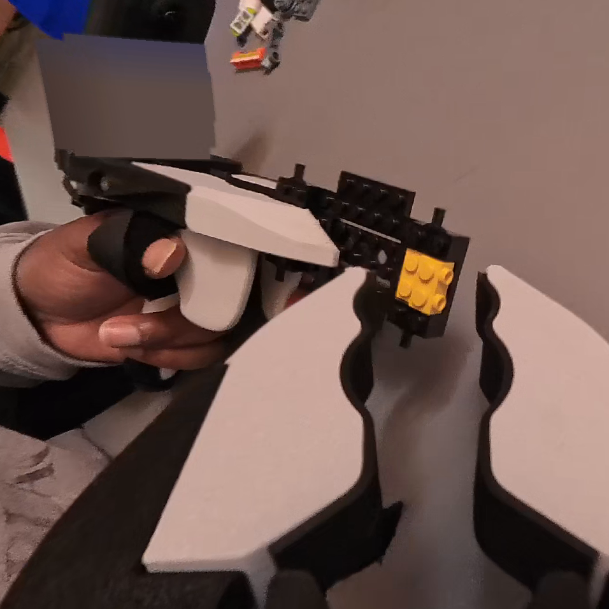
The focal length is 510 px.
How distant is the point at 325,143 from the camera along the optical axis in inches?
11.58

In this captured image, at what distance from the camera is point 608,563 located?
2.15 inches

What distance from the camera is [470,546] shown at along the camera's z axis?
0.173m

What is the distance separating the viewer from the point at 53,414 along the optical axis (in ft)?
1.276

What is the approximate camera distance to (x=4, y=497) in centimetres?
28.3

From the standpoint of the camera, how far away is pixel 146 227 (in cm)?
21.0

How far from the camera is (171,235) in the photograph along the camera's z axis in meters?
0.212

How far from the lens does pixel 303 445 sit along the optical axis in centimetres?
8.0

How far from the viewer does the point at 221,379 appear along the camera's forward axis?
96 millimetres
